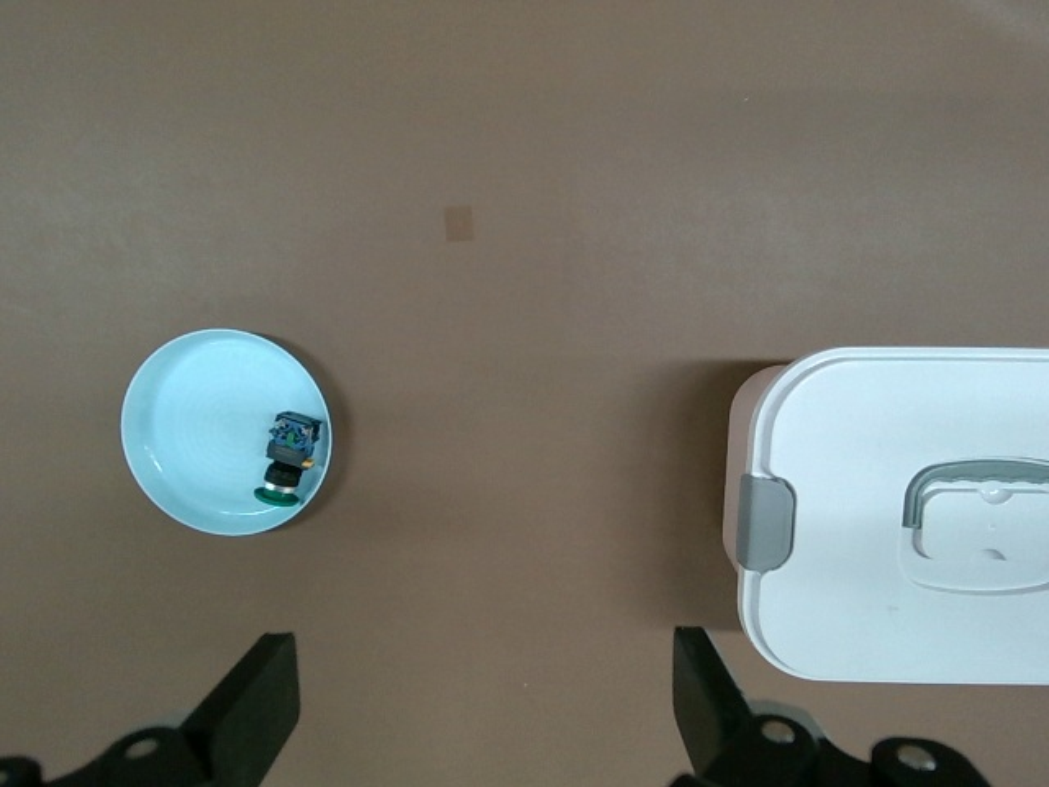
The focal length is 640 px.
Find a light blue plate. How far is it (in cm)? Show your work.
Position in the image: (205, 397)
Edges: (122, 432), (330, 432)
Apparent size = 330 - 122 = 208 px
Physical size ≈ 18.3 cm
Distance from the camera = focal length * physical size / apparent size = 640 * 18.3 / 208 = 56.3 cm
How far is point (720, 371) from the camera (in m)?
0.567
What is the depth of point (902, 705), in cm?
61.4
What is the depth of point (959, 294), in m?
0.558
